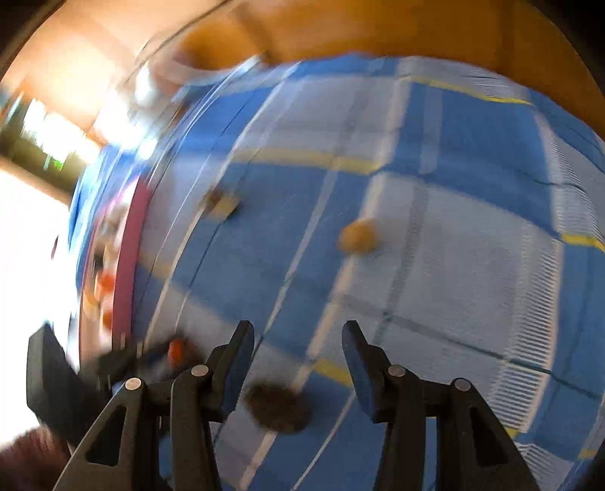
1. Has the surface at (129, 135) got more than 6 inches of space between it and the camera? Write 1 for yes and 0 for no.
1
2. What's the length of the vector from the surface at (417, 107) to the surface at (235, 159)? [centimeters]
~20 centimeters
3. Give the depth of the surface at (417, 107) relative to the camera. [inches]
~7 inches
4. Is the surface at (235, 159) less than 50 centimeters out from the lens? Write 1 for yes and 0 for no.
1
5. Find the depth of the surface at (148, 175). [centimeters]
~32 centimeters
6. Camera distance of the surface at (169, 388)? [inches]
~3 inches
